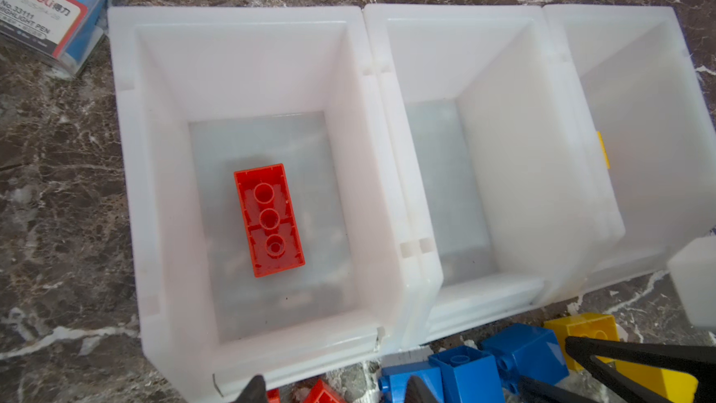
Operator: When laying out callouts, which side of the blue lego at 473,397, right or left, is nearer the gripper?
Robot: left
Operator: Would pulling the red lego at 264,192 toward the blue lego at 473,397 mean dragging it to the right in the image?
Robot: yes
